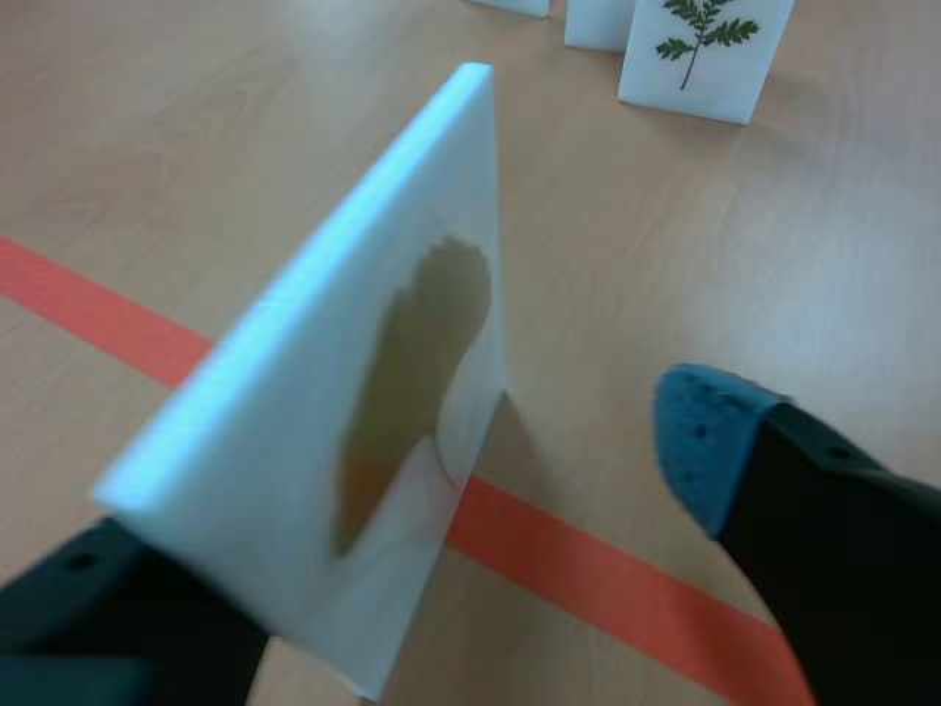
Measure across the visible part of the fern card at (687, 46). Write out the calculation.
Physical span ≈ 5.5 cm
Opposite edges: (630, 36), (770, 62)
Apparent span = √((770 - 630)² + (62 - 36)²) = 142 px
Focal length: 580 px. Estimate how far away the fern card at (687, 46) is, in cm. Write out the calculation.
Depth = focal length · physical span / apparent span = 580 · 5.5 / 142 = 22.5 cm
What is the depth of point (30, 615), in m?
0.057
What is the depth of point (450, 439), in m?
0.133
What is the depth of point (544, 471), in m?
0.156
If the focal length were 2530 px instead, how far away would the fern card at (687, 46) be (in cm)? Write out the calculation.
Depth = focal length · physical span / apparent span = 2530 · 5.5 / 142 = 98.0 cm
